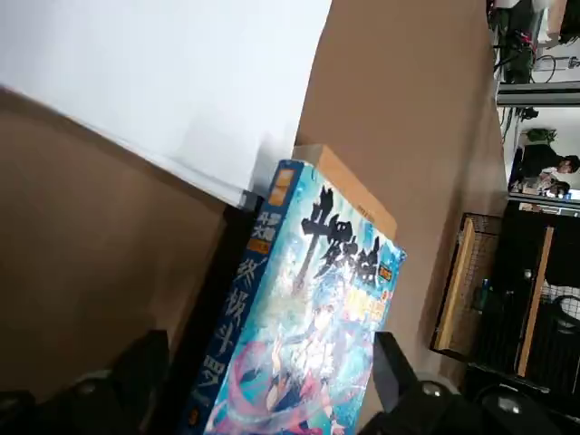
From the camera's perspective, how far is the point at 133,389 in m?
0.111

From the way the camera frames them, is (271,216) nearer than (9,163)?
No

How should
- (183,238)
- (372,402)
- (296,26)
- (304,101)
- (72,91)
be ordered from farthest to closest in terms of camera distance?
(372,402), (304,101), (296,26), (183,238), (72,91)

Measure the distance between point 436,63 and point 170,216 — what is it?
39.3 cm

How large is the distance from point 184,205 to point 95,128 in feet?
0.153

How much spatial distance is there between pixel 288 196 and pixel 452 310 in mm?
735

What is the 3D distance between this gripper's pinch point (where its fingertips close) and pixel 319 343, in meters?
0.047

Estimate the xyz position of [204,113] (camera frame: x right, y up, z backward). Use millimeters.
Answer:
(-36, 45, -146)

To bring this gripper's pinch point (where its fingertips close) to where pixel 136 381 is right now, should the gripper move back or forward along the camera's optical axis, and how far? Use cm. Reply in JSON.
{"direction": "back", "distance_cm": 4.4}

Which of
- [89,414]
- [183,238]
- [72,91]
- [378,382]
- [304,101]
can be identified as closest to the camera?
[89,414]

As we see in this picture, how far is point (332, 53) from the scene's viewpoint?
8.82 inches

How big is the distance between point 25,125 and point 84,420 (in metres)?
0.081

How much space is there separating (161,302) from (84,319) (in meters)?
0.031

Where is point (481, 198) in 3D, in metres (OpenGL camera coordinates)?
(0.522, 0.067, -0.960)

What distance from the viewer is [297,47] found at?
7.42 inches

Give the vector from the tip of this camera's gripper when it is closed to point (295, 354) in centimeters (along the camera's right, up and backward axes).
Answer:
(1.0, -1.6, -2.2)

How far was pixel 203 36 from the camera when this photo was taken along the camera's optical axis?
0.458ft

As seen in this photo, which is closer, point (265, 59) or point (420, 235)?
point (265, 59)

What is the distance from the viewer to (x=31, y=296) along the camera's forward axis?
108mm

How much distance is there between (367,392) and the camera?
1.333 ft

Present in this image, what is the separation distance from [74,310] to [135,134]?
6.4 cm

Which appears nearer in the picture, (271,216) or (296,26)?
(271,216)

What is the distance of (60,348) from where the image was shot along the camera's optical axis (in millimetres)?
118

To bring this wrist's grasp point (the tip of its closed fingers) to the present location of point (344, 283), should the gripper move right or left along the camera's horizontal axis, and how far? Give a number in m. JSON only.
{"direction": "right", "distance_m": 0.039}

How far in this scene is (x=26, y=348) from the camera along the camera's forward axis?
0.359 ft

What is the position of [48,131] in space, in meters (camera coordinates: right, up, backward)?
(-0.072, 0.027, -0.104)

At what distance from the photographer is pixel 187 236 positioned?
153 millimetres
